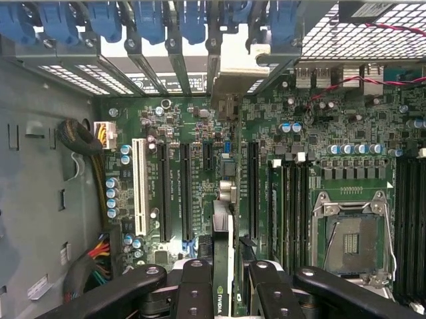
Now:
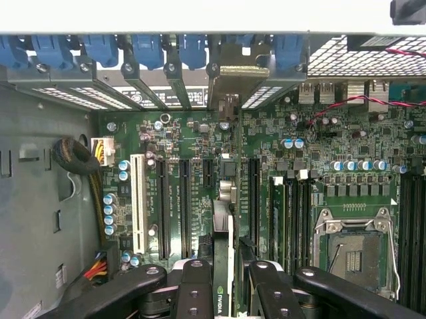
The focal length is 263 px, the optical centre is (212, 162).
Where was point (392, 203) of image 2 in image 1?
[388, 186]
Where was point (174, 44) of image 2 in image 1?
[174, 20]
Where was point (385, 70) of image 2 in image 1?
[379, 52]
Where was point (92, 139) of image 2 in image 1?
[95, 123]
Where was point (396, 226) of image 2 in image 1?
[392, 209]
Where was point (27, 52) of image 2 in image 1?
[35, 28]
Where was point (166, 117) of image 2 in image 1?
[167, 102]
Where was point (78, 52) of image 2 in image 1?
[83, 28]
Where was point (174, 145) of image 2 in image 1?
[174, 130]
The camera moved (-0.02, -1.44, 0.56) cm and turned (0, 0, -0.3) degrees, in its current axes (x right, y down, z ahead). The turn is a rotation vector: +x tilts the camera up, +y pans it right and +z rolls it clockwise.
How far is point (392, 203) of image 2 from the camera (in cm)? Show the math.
In image 1: (388, 186)
Lens distortion: small
Without the rotation = (388, 186) rotated by (0, 0, 0.3) degrees = (388, 187)
Parallax in y = 187 − 203 = -16 px
Pixels from centre = 187 − 162 = 25 px
Depth = (focal length × move down − pixels from centre × move ahead) / parallax = (263 × (-1.44) − 25 × 0.56) / (-16) = (-378.72 − 14) / (-16) = -392.72 / (-16) = 24.5 cm
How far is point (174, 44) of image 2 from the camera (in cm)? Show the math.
In image 1: (174, 20)
Lens distortion: small
Without the rotation = (174, 20) rotated by (0, 0, 0.3) degrees = (175, 20)
Parallax in y = 20 − 44 = -24 px
Pixels from centre = 20 − 162 = -142 px
Depth = (focal length × move down − pixels from centre × move ahead) / parallax = (263 × (-1.44) − (-142) × 0.56) / (-24) = (-378.72 − (-79.52)) / (-24) = -299.2 / (-24) = 12.5 cm
